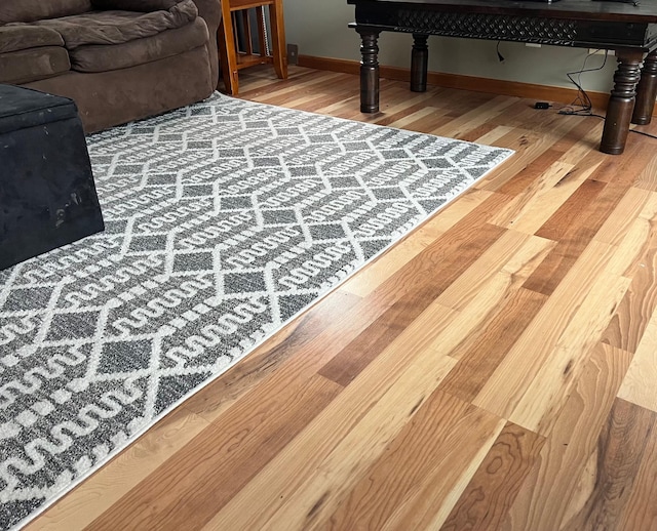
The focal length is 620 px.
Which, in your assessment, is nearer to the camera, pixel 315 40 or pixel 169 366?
pixel 169 366

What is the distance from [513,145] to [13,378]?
2.18 m

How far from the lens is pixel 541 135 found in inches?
112

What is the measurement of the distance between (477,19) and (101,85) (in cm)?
172

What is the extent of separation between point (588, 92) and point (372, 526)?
286 centimetres

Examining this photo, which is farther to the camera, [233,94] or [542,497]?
[233,94]

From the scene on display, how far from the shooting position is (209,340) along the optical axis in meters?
1.47

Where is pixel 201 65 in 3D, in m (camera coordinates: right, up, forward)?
(-0.66, 1.05, 3.26)

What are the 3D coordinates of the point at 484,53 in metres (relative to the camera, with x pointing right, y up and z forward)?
(0.87, 1.19, 3.48)

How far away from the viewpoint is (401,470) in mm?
1132

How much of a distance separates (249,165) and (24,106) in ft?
3.15

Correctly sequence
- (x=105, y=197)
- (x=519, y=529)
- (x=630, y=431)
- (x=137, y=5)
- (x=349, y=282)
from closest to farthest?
(x=519, y=529) < (x=630, y=431) < (x=349, y=282) < (x=105, y=197) < (x=137, y=5)

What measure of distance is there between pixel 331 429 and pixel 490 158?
168 centimetres

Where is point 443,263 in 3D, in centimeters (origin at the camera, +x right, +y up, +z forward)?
(33, 0, 180)

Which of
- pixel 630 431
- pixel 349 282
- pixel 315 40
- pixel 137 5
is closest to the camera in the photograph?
pixel 630 431

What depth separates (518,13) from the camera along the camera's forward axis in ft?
8.12

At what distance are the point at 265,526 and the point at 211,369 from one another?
1.42ft

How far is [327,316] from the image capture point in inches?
62.2

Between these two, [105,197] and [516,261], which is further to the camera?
[105,197]

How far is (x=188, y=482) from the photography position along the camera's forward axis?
1.12 metres

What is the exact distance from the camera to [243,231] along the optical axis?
6.58ft

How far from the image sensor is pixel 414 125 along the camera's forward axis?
3021 millimetres

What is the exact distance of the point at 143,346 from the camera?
1458mm
